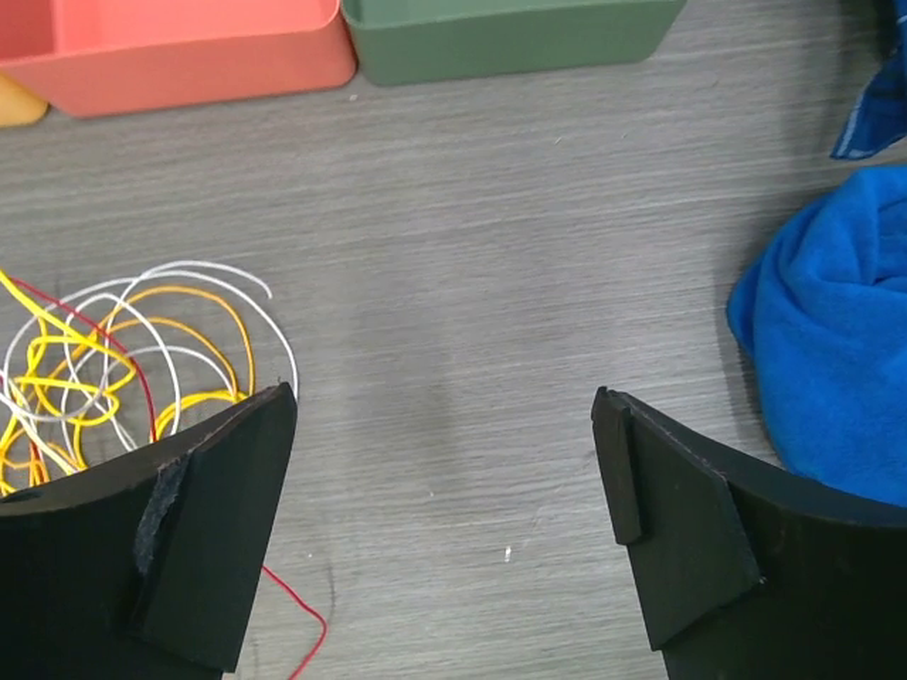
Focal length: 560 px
(1) Is the green bin at (411, 41) on the gripper's right or left side?
Solution: left
(2) How far is the orange bin at (99, 57) in front of your fingers, counting only the gripper's forward direction in m? Round it.
Solution: 0.20
(3) Looking at the image, is the orange bin at (99, 57) situated on the gripper's left or right?
Solution: left
(4) At what distance from the camera does the green bin at (411, 41) appear in m? Round it.
Solution: 0.29
